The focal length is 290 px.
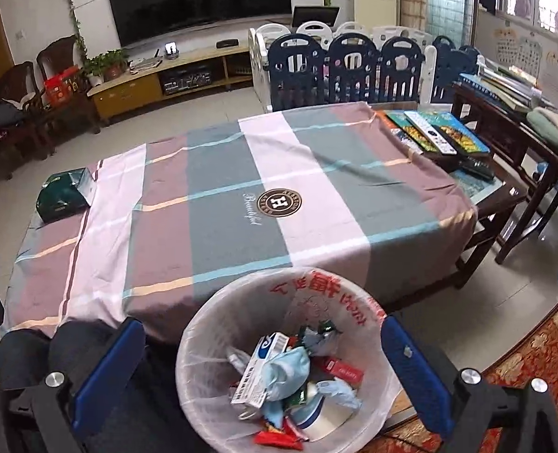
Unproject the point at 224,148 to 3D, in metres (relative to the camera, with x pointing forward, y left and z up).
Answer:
(0.687, 0.135, 0.196)

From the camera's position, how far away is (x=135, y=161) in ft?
2.269

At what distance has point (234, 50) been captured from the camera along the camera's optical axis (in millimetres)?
2086

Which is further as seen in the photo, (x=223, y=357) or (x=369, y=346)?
(x=223, y=357)

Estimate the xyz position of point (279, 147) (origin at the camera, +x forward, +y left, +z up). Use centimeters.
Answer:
(66.7, -0.3, 19.0)

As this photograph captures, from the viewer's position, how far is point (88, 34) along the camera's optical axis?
1797 mm

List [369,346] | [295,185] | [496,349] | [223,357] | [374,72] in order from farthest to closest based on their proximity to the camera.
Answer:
[374,72] > [496,349] > [295,185] > [223,357] > [369,346]

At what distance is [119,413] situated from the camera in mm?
233

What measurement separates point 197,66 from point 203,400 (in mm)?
2494

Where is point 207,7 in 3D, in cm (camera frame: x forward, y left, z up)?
(200.9, 63.0, 204.9)

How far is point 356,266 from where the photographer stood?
1.493 ft

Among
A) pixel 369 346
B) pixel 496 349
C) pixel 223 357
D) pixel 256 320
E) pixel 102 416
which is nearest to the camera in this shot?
pixel 102 416

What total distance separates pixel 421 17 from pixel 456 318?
2.821m

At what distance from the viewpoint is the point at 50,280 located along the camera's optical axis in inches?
16.73

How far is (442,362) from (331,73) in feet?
6.079

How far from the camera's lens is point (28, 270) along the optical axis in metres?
0.438

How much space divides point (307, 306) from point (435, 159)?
448mm

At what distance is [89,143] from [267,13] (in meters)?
2.047

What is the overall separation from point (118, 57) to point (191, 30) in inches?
28.73

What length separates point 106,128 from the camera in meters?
2.149

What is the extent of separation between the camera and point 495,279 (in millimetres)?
870

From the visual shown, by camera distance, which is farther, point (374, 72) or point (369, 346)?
point (374, 72)

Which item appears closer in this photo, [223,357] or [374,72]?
[223,357]
